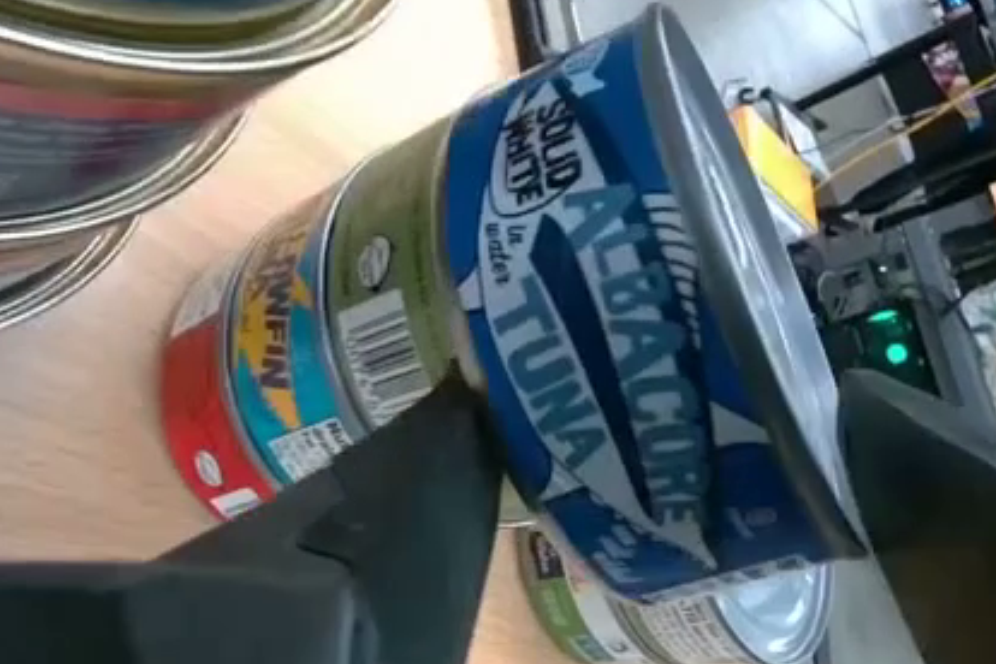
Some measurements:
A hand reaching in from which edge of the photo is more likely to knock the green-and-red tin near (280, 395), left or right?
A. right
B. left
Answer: B.
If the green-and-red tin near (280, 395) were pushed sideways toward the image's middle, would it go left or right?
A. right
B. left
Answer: A.
